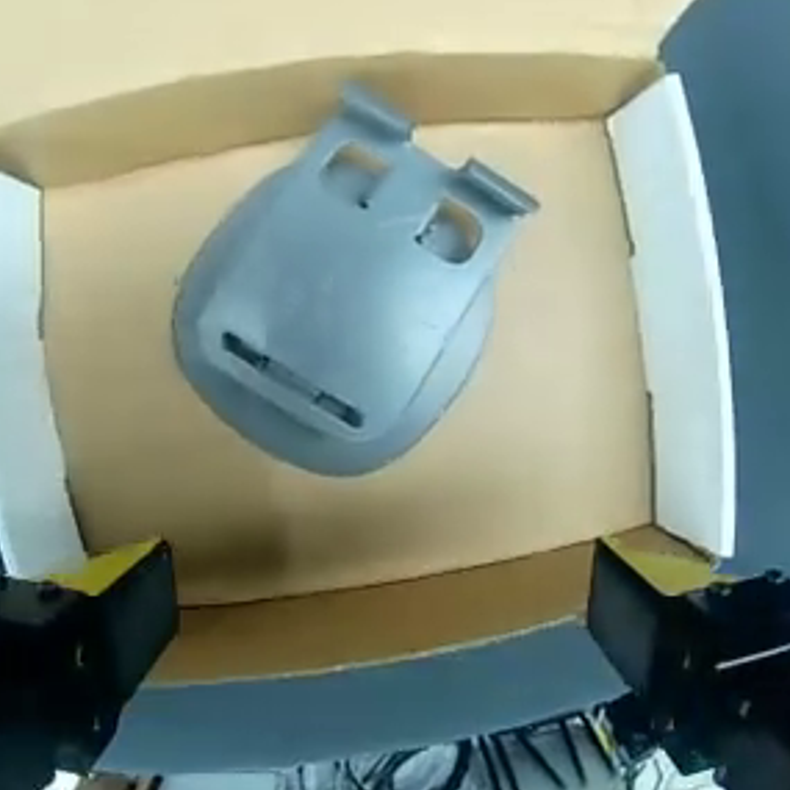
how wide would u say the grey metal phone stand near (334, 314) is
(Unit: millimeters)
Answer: 86 mm
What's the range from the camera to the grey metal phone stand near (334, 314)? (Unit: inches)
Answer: 6.3 in
